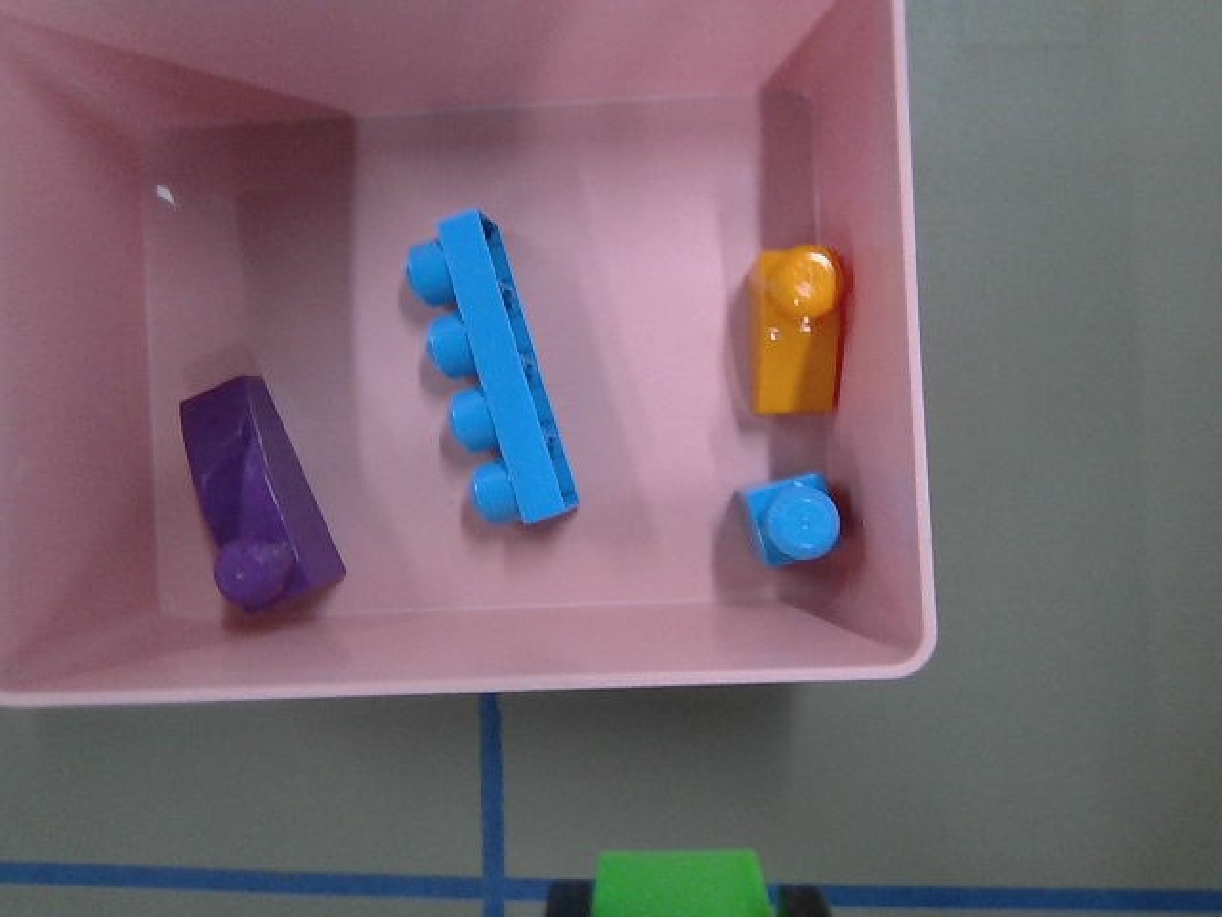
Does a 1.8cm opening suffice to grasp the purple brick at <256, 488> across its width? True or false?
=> False.
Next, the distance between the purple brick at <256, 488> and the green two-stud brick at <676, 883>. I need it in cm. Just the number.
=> 26.5
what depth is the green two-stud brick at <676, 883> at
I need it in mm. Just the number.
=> 158
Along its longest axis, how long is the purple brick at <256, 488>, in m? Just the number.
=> 0.097
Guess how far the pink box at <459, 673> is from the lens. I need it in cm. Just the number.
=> 29.7
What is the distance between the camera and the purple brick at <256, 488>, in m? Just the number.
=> 0.361
